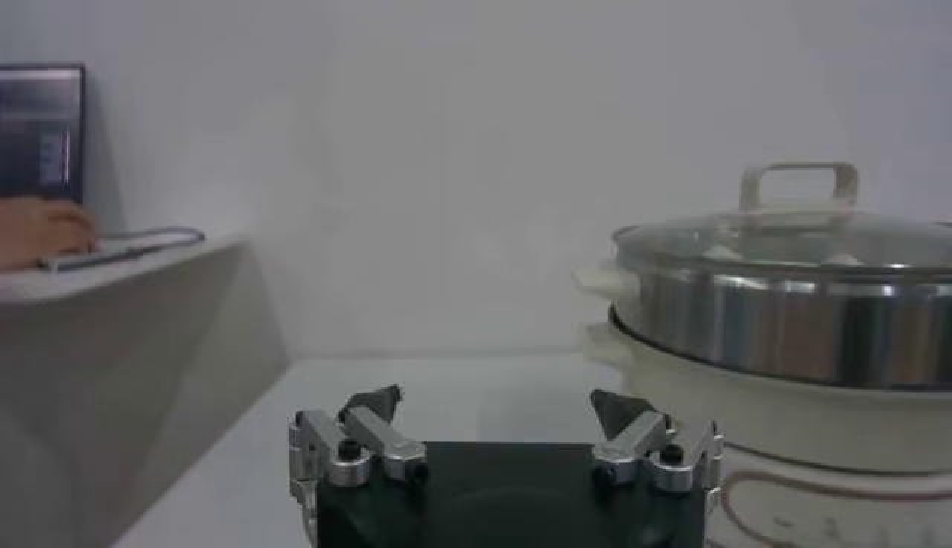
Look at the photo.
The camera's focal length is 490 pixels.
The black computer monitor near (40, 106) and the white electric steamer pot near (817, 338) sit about 979 millimeters from each other.
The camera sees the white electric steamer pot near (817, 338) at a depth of 299 millimeters.
